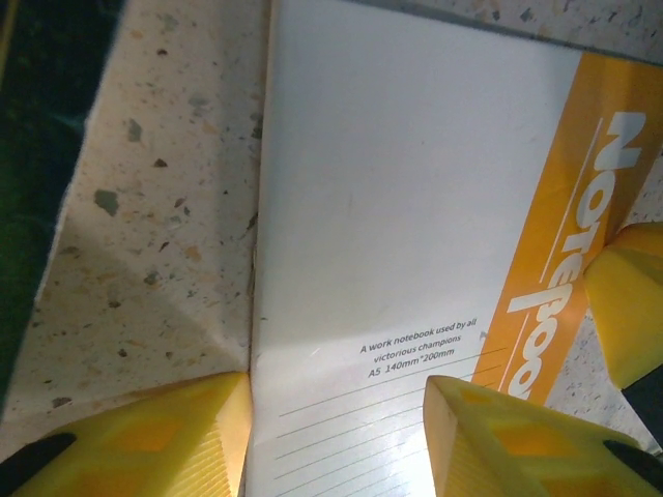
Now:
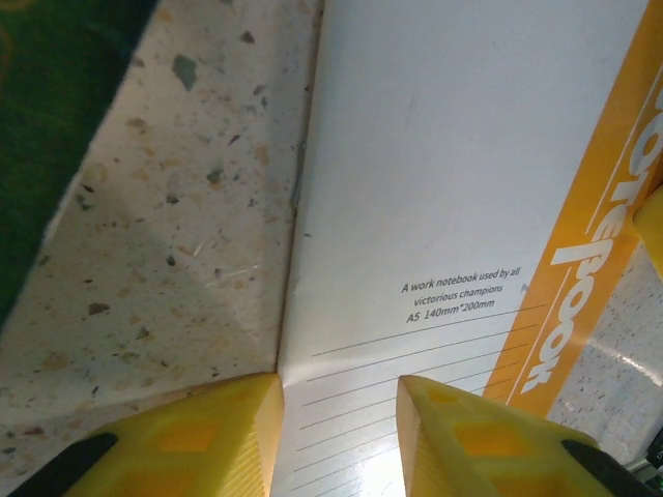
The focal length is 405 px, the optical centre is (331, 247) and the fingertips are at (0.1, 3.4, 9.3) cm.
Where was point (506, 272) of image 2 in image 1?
[462, 324]
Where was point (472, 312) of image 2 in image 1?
[433, 361]
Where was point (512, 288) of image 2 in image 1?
[470, 336]
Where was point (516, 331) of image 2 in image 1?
[480, 373]
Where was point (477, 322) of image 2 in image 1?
[438, 369]
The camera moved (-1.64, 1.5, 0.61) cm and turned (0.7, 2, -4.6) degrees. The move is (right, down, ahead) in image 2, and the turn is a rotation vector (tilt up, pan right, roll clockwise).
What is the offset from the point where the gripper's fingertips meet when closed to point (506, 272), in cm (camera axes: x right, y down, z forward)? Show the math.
Same point in image 1: (462, 324)
Lens distortion: small
Without the rotation = (462, 324) rotated by (-0.7, -2, 4.6) degrees = (440, 338)
Shift in x = 440 − 506 = -66 px
Pixels from centre = 440 − 331 = 109 px
Depth = (focal length × move right − pixels from centre × move ahead) ÷ shift = (405 × (-1.64) − 109 × 0.61) ÷ (-66) = (-664.2 − 66.49) ÷ (-66) = -730.69 ÷ (-66) = 11.1 cm
Right of the camera = (x − centre x) × depth ÷ focal length = (506 − 331) × 11.1 ÷ 405 = 4.8 cm
Down from the camera = (y − centre y) × depth ÷ focal length = (272 − 247) × 11.1 ÷ 405 = 0.7 cm
Offset = (right, down, depth) − fingertips = (4.8, 0.7, 11.1) − (0.1, 3.4, 9.3) = (4.7, -2.7, 1.8) cm
Between the fingers? no
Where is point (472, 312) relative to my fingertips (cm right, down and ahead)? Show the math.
Same point in image 1: (433, 361)
Lens distortion: small
Without the rotation = (433, 361) rotated by (-0.7, -2, 4.6) degrees = (409, 373)
Shift in x = 409 − 472 = -63 px
Pixels from centre = 409 − 331 = 78 px
Depth = (focal length × move right − pixels from centre × move ahead) ÷ shift = (405 × (-1.64) − 78 × 0.61) ÷ (-63) = (-664.2 − 47.58) ÷ (-63) = -711.78 ÷ (-63) = 11.3 cm
Right of the camera = (x − centre x) × depth ÷ focal length = (472 − 331) × 11.3 ÷ 405 = 3.9 cm
Down from the camera = (y − centre y) × depth ÷ focal length = (312 − 247) × 11.3 ÷ 405 = 1.8 cm
Offset = (right, down, depth) − fingertips = (3.9, 1.8, 11.3) − (0.1, 3.4, 9.3) = (3.8, -1.6, 2.0) cm
Between the fingers? no
